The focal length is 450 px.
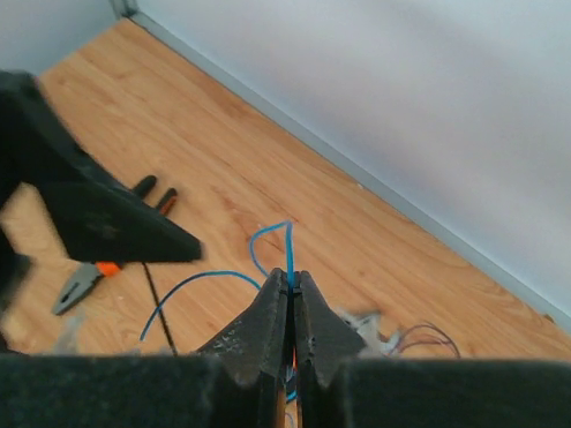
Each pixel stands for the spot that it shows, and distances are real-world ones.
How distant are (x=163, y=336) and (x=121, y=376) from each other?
1.659 ft

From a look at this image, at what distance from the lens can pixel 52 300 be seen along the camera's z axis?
1.725ft

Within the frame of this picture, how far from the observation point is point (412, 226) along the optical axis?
564mm

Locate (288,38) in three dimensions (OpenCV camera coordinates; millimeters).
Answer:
(4, -207, 532)

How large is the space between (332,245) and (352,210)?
55mm

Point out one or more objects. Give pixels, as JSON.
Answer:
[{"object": "thin blue wire", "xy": [288, 245]}]

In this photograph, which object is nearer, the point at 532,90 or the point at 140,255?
the point at 140,255

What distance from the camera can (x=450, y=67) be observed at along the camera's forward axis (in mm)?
397

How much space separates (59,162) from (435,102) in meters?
0.351

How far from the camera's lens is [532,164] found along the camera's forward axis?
407mm

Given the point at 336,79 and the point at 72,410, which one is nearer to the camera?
the point at 72,410

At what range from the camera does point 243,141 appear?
2.054ft

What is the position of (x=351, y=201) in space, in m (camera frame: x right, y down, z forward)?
(0.086, -0.016, 0.582)

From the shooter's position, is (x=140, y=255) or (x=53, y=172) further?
(x=140, y=255)

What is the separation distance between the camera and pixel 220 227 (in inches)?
22.29

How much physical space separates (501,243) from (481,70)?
0.232 meters

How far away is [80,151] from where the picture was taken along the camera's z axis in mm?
219

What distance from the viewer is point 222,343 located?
0.277 feet
